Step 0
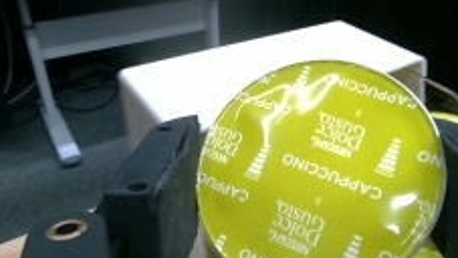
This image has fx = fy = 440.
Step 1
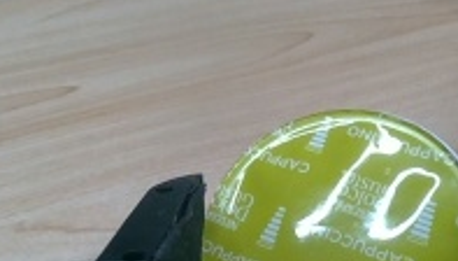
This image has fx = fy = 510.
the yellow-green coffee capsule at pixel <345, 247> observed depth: 3 inches
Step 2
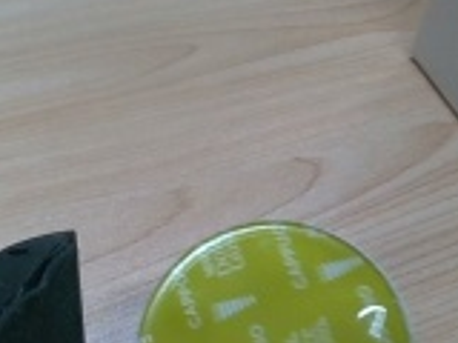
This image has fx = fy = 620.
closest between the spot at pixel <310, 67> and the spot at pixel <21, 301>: the spot at pixel <21, 301>
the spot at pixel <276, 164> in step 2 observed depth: 8 inches
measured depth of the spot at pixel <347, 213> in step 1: 3 inches
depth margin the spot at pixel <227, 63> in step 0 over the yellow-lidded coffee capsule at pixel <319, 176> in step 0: 5 inches
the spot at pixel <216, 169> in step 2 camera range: 7 inches
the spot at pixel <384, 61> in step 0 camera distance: 8 inches
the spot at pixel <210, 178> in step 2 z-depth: 7 inches
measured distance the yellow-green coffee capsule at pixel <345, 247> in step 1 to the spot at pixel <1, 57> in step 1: 7 inches
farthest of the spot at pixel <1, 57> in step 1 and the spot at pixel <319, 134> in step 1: the spot at pixel <1, 57> in step 1
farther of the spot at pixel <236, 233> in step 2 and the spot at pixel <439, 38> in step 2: the spot at pixel <439, 38> in step 2
